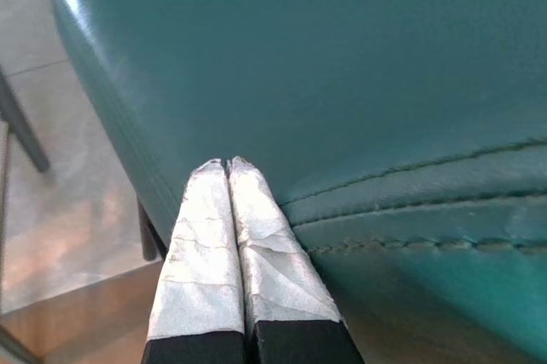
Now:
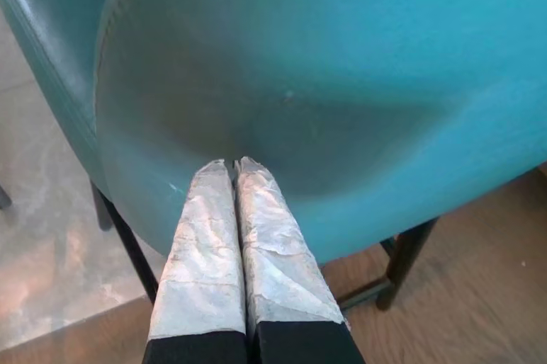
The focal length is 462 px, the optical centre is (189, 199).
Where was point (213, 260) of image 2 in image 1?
on the gripper
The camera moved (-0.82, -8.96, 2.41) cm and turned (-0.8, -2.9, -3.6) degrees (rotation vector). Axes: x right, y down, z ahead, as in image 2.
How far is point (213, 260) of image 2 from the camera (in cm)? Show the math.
In image 1: it moves with the camera, so can't triangulate
Depth: about 9.7 cm
